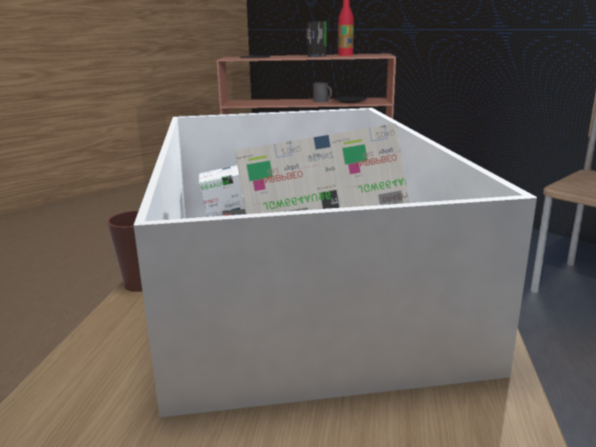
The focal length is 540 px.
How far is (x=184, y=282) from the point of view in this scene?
525mm

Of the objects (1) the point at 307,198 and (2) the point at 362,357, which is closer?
(2) the point at 362,357

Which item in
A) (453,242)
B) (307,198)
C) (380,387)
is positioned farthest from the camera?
(307,198)

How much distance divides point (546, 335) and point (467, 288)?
1.647 metres

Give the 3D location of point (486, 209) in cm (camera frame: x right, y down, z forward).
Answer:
(19.1, -1.4, 54.8)

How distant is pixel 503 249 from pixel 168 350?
36.3 cm

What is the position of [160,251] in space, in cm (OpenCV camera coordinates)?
(-13.1, 2.6, 51.0)

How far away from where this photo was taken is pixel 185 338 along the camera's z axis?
0.547 metres

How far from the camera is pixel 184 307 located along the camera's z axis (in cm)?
53.5

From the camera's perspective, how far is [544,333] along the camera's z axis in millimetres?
2020

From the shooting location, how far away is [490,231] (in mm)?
558

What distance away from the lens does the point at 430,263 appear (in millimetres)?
561

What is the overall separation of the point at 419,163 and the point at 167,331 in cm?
48.6

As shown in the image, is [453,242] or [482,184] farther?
[482,184]

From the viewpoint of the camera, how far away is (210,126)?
106.1 cm

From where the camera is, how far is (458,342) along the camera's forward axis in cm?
60.2

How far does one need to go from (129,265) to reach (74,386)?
23.2 cm
